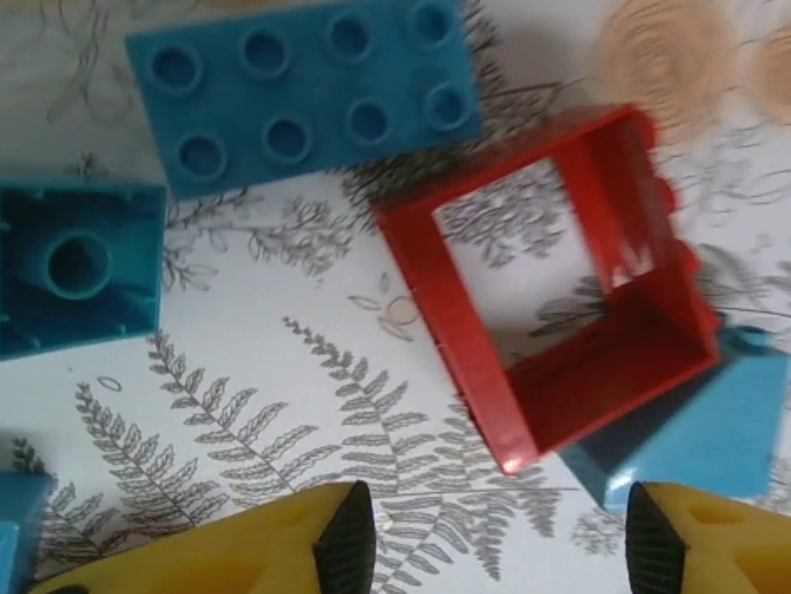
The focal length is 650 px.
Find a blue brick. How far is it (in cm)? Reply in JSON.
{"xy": [258, 97], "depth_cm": 12.4}
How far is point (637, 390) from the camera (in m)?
0.15
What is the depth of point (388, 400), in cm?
16.6
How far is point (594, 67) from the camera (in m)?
0.16
